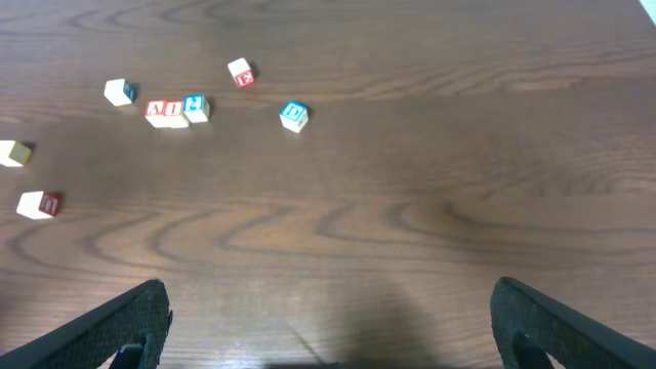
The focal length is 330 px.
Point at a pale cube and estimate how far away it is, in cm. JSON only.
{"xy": [294, 117], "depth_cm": 48.8}
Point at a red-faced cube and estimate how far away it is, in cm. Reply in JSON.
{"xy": [240, 70], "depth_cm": 53.9}
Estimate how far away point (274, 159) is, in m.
0.496
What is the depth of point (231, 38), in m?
0.613
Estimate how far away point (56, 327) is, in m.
0.420
